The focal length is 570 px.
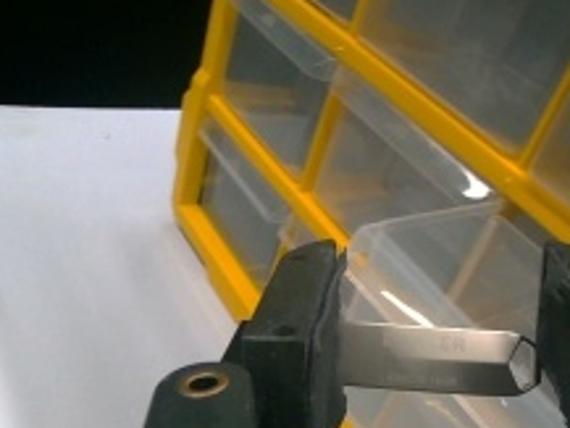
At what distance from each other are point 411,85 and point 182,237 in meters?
0.265

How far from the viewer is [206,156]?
0.449 m

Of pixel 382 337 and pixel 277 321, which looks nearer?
pixel 277 321

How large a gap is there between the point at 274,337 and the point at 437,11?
21.1cm

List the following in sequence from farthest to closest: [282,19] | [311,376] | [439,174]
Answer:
[282,19], [439,174], [311,376]

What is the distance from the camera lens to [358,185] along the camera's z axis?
1.001 feet

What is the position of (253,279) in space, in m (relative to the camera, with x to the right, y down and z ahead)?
(-0.021, 0.047, 0.411)

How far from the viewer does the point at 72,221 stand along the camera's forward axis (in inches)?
18.10

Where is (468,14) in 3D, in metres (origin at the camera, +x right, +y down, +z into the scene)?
(0.076, -0.083, 0.231)

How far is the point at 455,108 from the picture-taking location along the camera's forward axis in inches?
9.46

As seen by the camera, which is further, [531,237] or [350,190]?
[350,190]

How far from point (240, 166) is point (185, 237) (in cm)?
10.9

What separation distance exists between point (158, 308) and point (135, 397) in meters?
0.075

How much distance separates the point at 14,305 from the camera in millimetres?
384

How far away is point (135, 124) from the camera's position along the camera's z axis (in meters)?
0.596

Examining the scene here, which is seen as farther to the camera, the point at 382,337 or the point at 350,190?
the point at 350,190

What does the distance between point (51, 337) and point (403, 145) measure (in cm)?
24.6

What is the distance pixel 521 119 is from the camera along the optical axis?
0.213 metres

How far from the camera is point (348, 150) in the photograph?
1.016ft

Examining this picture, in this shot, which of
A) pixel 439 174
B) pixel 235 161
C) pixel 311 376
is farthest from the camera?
pixel 235 161

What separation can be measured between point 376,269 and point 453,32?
0.121 m

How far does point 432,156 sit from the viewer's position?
24.8 centimetres

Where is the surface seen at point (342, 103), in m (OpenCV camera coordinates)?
(0.032, -0.059, 0.308)
